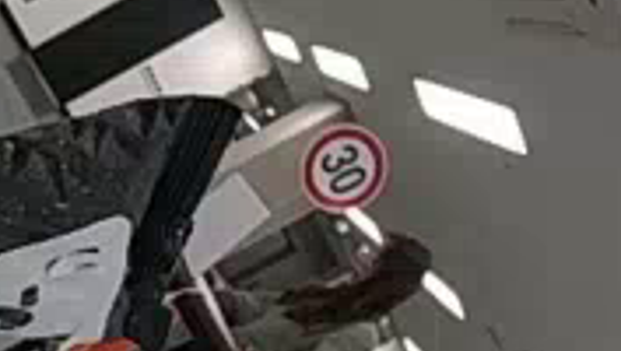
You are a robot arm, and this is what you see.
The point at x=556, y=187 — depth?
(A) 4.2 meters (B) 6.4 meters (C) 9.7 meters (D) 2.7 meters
(A) 4.2 meters

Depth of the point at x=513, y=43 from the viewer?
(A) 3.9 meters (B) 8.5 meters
(A) 3.9 meters

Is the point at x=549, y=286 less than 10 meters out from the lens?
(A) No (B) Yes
(B) Yes

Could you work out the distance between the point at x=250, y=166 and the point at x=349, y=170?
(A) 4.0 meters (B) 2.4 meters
(B) 2.4 meters

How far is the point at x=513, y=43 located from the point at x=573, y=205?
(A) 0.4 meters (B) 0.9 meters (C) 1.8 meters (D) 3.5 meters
(B) 0.9 meters

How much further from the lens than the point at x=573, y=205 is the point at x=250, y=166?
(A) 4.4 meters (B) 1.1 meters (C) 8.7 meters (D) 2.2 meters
(D) 2.2 meters

